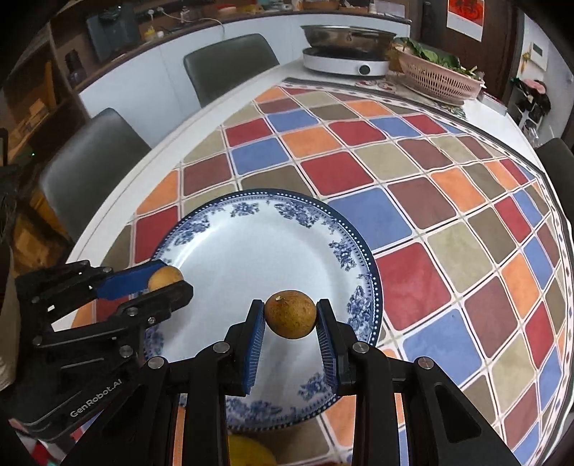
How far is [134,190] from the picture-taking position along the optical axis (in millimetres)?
283

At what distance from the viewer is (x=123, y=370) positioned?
0.06m

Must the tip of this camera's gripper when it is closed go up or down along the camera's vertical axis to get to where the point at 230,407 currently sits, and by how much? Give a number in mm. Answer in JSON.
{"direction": "down", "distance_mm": 82}

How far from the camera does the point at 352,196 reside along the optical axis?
0.23 metres

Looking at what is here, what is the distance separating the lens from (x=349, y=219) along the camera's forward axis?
21.2cm

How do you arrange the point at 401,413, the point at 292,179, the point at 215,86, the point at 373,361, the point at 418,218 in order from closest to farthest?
the point at 373,361 → the point at 401,413 → the point at 418,218 → the point at 292,179 → the point at 215,86

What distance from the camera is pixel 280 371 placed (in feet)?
0.48

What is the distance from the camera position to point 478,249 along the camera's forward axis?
17.8 centimetres

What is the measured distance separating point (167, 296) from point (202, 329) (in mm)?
66

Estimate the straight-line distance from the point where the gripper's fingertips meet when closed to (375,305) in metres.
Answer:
0.07

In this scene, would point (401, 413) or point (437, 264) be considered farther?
point (437, 264)

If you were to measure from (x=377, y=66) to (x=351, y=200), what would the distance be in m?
0.46

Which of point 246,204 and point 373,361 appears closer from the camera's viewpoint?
point 373,361

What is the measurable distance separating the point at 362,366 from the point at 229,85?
2.627ft

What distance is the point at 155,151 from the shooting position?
33.7cm

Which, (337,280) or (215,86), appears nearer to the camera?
(337,280)

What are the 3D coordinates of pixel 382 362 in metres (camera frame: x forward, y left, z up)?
(0.064, -0.032, -0.040)

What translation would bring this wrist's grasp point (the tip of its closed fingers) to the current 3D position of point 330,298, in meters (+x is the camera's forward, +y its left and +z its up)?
(0.041, -0.031, -0.004)

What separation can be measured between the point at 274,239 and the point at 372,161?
0.542 feet

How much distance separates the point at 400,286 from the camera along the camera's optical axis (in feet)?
0.57

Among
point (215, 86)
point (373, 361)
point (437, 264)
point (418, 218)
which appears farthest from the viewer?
point (215, 86)

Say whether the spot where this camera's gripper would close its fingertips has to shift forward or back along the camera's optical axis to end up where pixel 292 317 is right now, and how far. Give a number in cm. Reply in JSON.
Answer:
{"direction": "back", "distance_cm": 2.8}

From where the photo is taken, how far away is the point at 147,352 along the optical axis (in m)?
0.15

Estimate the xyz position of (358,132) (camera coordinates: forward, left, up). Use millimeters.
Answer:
(290, -101, 172)

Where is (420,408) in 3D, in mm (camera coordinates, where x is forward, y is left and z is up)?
(45, -39, -49)

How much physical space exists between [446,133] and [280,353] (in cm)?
43.0

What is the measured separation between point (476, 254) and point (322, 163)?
0.696ft
